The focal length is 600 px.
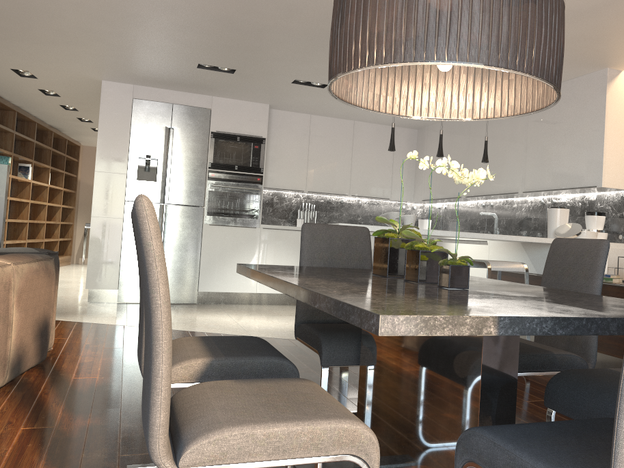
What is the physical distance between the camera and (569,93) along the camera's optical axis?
17.5 ft

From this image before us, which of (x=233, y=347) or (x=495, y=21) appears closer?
(x=495, y=21)

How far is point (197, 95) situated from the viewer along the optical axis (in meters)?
7.31

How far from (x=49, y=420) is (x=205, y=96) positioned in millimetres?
5114

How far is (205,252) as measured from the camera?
24.2 feet

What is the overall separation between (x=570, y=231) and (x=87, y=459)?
4054 mm

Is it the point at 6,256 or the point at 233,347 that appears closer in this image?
the point at 233,347

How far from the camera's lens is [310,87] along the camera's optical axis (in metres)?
6.52

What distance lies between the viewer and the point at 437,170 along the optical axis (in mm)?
2085

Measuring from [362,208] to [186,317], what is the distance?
3.27 meters

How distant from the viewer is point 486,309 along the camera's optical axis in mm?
1321

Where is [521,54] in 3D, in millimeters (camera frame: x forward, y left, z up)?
(1687, -611, 522)

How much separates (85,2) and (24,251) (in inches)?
74.3

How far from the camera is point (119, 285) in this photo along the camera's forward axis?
23.4 feet

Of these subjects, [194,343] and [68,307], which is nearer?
[194,343]

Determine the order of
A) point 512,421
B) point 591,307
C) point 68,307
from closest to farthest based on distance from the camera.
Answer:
point 591,307 → point 512,421 → point 68,307

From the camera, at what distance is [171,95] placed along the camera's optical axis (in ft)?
23.7

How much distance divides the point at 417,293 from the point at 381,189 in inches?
264

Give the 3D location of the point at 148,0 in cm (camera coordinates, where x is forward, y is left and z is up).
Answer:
(439, 115, 167)

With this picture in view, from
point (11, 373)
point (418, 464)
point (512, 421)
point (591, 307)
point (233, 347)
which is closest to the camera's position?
point (591, 307)

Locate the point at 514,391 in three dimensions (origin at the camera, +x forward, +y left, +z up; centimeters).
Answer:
(162, -56, -43)

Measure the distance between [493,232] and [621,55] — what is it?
284cm

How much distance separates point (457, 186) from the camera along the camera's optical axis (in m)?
7.23
